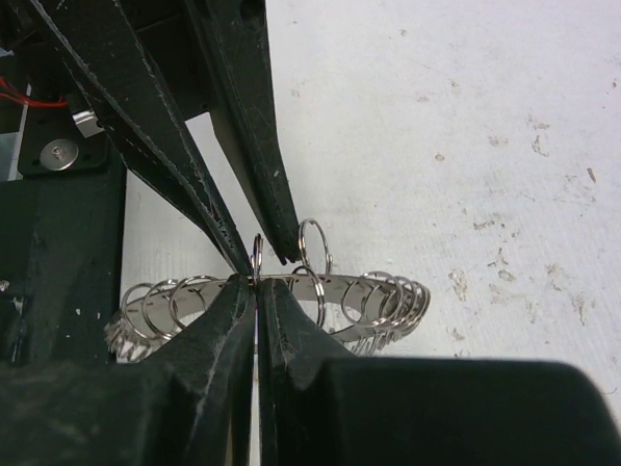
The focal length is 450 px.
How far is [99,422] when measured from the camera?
0.03m

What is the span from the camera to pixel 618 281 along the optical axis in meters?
0.32

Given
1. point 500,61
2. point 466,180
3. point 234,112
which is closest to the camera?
point 234,112

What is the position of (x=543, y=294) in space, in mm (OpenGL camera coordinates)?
(151, -40, -309)

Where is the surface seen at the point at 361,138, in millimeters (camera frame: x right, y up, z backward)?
(39, 74, -359)

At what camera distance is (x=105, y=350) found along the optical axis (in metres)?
0.28

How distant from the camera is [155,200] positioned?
0.33 meters

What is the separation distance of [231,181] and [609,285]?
0.27m

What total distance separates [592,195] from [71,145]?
1.289 feet

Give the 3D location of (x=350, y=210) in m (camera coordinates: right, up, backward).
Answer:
(0.028, 0.016, -0.330)

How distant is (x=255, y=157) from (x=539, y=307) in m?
0.24

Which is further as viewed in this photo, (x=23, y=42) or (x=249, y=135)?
(x=23, y=42)

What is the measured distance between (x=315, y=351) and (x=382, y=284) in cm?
9.4

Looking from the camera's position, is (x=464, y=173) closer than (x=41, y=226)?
No

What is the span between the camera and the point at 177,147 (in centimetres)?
13.2

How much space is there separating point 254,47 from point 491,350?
240 millimetres

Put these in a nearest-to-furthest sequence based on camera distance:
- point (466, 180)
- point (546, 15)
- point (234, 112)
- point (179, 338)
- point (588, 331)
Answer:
point (179, 338)
point (234, 112)
point (588, 331)
point (466, 180)
point (546, 15)

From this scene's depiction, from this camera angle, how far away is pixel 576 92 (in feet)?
1.28

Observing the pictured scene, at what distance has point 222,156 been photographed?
34.7 cm

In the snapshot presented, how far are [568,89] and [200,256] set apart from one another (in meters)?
0.33

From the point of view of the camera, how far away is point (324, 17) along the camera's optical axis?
421mm

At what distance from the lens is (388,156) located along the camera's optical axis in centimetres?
35.3

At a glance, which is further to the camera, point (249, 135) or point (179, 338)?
point (249, 135)
